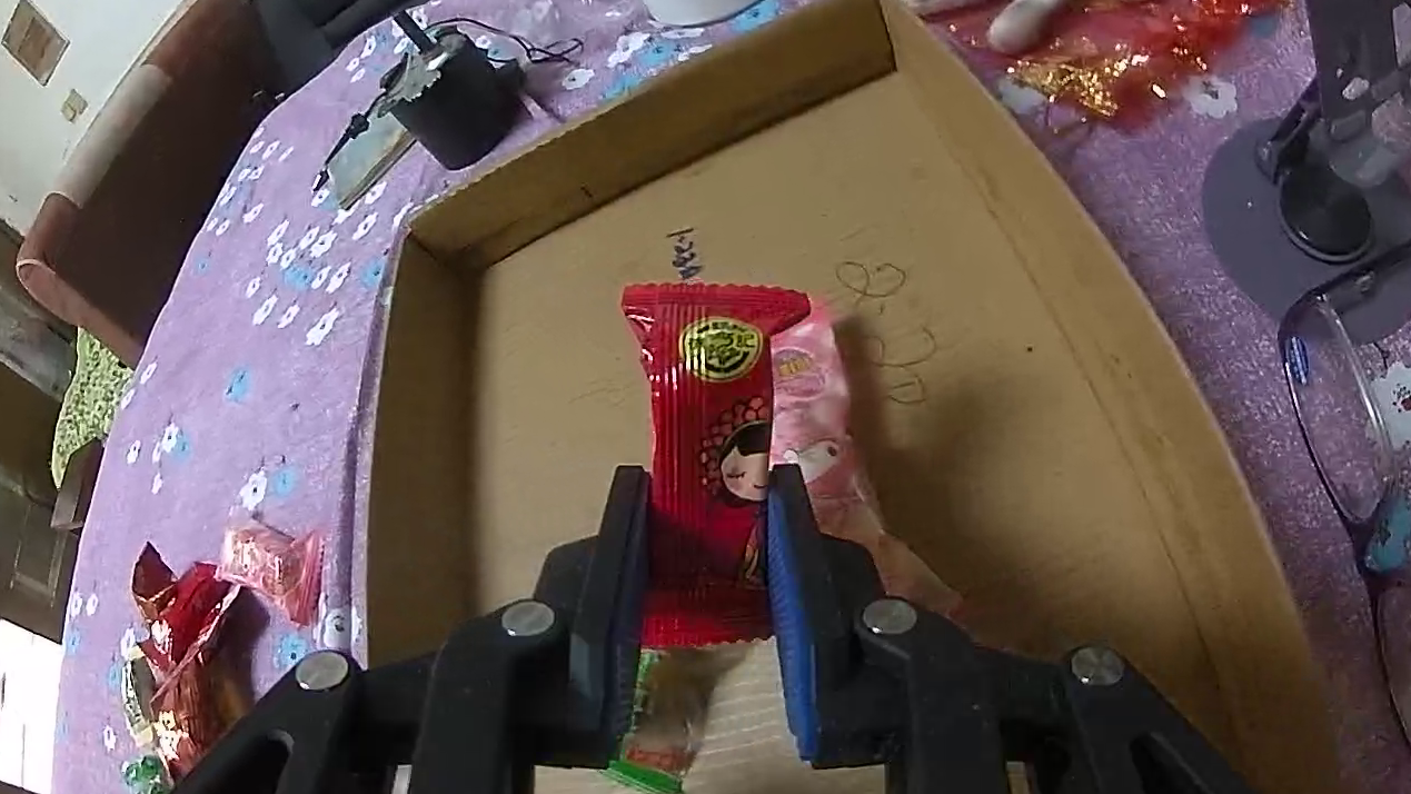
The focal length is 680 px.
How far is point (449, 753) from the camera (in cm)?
5.3
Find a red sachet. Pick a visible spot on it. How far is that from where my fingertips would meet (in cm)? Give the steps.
Where the fingertips would meet: pixel (713, 495), depth ≈ 12.9 cm
Red sachet: pixel (704, 339), depth ≈ 11.4 cm
Ahead = object depth - fingertip depth = 11.4 - 12.9 = -1.5 cm
Right of the fingertips ≈ -0.2 cm
Down from the fingertips ≈ -3.1 cm
Total distance = √(ahead² + right² + down²) = √((-1.5)² + (-0.2)² + (-3.1)²) = 3.4 cm
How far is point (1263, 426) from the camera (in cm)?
12.7
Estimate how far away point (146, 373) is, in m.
0.44
